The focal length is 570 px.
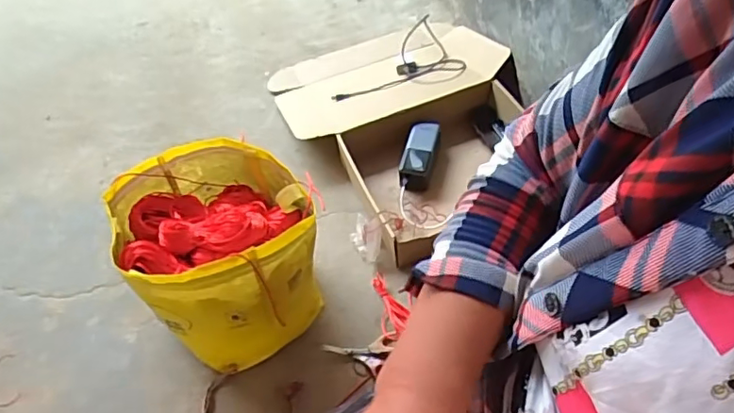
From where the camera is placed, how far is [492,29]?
1095 millimetres

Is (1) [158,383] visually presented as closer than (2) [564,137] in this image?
No

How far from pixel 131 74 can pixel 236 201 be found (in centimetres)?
63.8

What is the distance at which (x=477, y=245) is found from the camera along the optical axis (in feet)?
1.22

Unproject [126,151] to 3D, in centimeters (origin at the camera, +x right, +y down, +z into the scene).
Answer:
(-47.9, -11.0, 113.5)

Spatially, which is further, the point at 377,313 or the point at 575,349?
the point at 377,313

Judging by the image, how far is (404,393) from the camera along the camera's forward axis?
0.31 m

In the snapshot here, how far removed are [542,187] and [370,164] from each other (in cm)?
65.2

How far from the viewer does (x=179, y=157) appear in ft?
2.57

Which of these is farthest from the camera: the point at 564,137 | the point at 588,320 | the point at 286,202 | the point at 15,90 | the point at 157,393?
the point at 15,90

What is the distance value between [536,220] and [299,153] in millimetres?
743

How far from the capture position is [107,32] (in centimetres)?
136.3

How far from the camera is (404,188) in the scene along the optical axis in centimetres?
97.9

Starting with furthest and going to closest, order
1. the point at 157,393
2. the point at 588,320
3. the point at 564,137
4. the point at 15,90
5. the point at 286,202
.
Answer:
1. the point at 15,90
2. the point at 157,393
3. the point at 286,202
4. the point at 564,137
5. the point at 588,320

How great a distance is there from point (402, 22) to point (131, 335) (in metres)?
0.84

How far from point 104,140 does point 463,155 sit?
71.4 cm

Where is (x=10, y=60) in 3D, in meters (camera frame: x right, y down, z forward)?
(-0.833, -0.341, 1.330)

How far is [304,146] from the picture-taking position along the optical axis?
1.06 meters

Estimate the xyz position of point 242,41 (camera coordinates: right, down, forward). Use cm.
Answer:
(-28.6, -38.1, 130.9)

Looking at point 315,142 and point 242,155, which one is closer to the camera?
point 242,155

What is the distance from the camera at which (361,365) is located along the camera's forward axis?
83.0cm

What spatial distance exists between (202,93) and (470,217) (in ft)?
3.09

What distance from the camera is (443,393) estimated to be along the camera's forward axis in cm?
31.3
